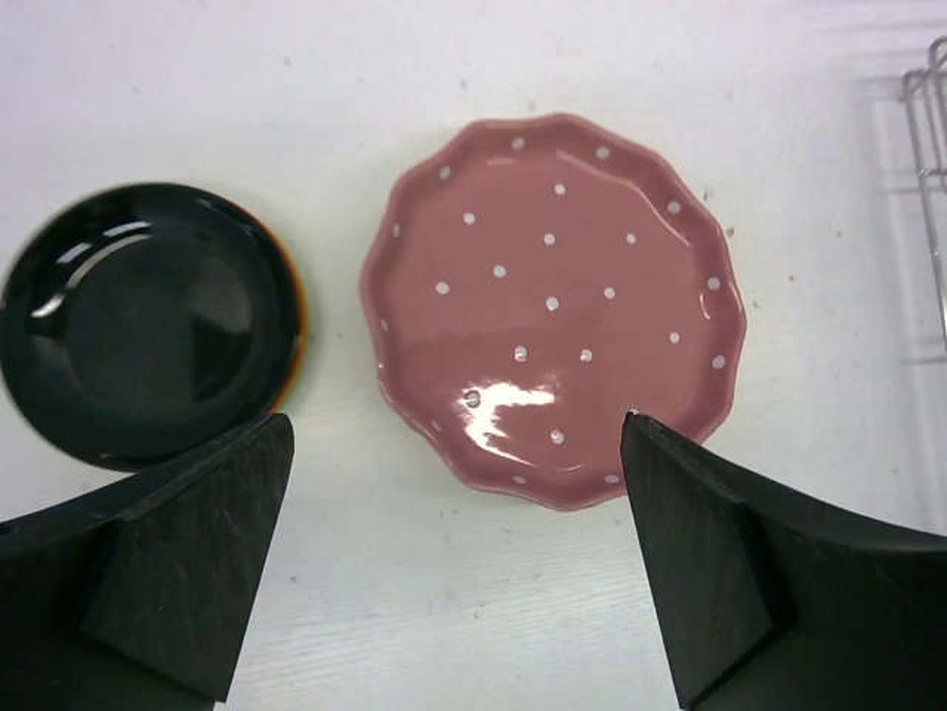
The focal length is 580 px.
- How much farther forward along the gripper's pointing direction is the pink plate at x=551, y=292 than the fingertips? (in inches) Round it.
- About 5 inches, forward only.
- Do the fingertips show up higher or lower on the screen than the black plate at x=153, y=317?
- The fingertips are lower in the camera image.
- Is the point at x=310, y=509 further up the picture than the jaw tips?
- No.
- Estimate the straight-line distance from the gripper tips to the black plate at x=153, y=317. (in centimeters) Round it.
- Looks like 23 centimeters.
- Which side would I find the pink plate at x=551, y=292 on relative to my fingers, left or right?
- Right, as far as I can tell.
